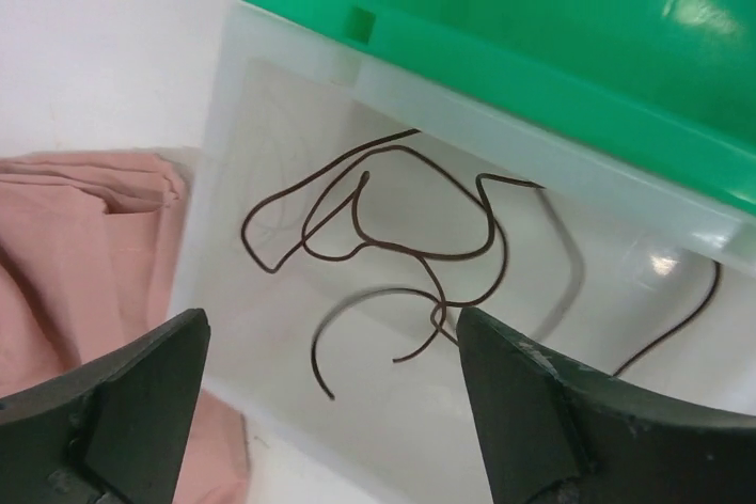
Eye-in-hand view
Depth check: is the pink cloth at [33, 240] closer to or farther from the camera than the white bin at [310, 98] is? Answer closer or farther.
farther
To avoid a collision with the pink cloth at [33, 240], should the gripper sidestep left or right?
right
left or right: which way does the pink cloth at [33, 240] go to reach the white bin at [310, 98]?
right
The white bin at [310, 98] doesn't move. Which direction in the frame, up or down, does the pink cloth at [33, 240] have to travel to reach it?
up
